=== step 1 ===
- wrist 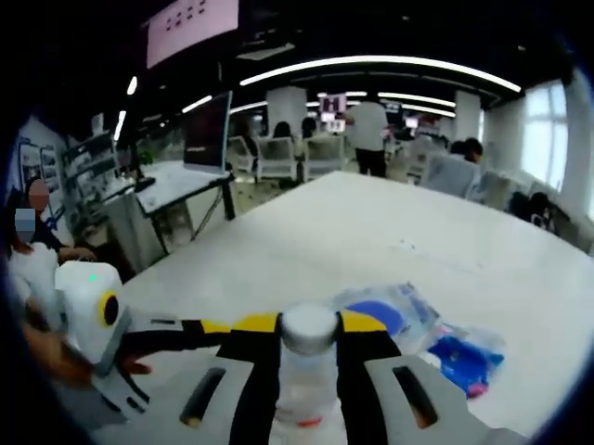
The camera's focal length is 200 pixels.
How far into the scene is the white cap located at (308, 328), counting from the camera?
The camera is 8.9 cm from the white cap located at (308, 328).
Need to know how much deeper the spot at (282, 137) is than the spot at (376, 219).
My estimate is 147.5 cm.
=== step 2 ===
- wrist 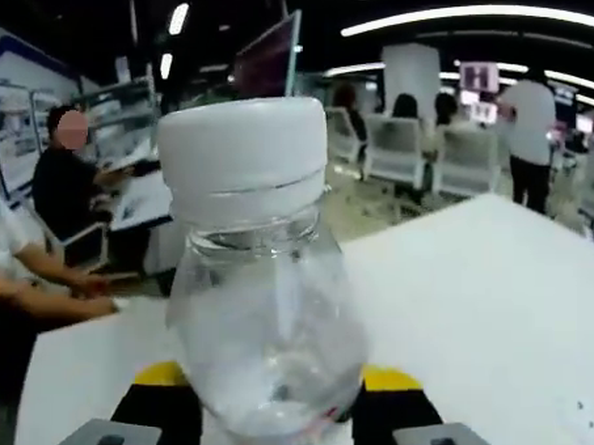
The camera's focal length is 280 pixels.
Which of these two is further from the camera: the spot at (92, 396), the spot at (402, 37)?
The spot at (402, 37), by depth.
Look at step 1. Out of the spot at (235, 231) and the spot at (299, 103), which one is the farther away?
The spot at (299, 103) is deeper.
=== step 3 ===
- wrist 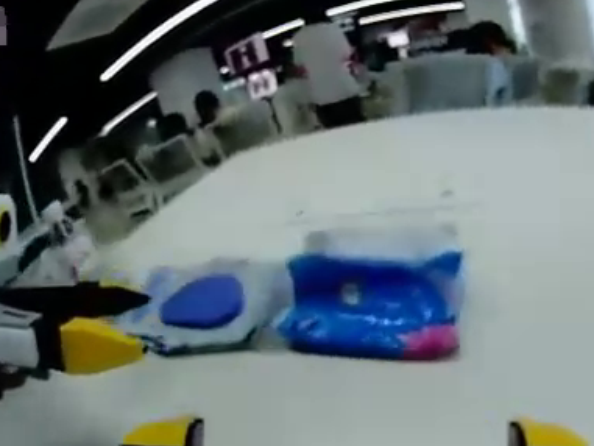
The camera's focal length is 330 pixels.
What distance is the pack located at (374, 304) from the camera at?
22.6 cm.
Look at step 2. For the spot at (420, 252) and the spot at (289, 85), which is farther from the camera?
That would be the spot at (420, 252).
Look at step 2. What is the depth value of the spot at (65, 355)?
I'd say 25.2 cm.
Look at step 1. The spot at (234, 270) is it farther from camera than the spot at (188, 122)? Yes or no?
no
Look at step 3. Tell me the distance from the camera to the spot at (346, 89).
About 266.4 cm.
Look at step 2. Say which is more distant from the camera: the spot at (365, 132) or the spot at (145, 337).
I'd go with the spot at (365, 132).
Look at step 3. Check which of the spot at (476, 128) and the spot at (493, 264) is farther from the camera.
The farther one is the spot at (476, 128).
